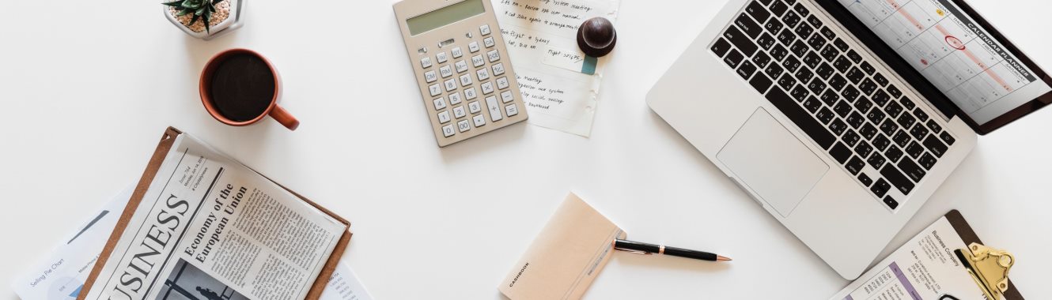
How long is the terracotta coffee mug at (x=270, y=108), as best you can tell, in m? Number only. 0.116
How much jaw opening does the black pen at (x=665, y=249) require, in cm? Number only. 1.0
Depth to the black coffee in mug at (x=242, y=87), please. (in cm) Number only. 80.0
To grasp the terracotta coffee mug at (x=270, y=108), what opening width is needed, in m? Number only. 0.082
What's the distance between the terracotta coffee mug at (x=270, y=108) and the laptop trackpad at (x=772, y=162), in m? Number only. 0.549
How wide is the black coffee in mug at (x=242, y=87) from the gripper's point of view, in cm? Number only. 7.4
